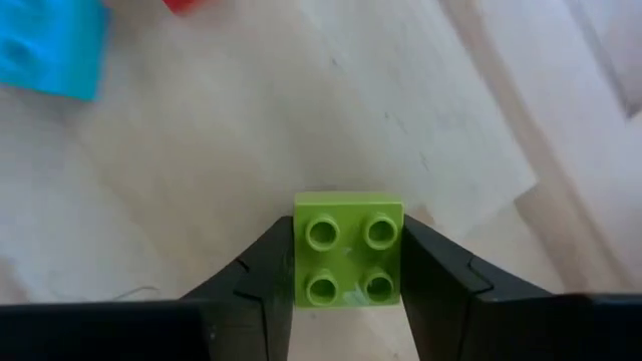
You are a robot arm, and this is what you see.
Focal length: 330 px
does the spot at (393, 217) sit closer to the lens than the spot at (24, 291) does
yes

depth of the spot at (560, 128)
Tell me briefly.
Approximately 12.6 centimeters.

Check whether the distance from the camera to the spot at (462, 169) exceeds 20 centimeters.
no

